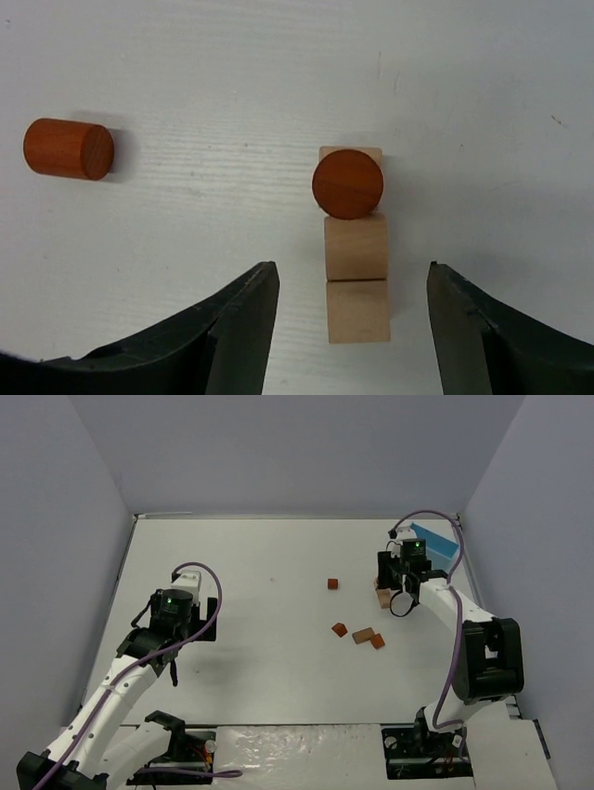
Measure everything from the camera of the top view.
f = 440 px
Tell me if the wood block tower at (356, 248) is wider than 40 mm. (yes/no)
no
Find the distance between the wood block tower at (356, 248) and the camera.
~206 mm
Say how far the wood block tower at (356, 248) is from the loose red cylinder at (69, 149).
~146 mm
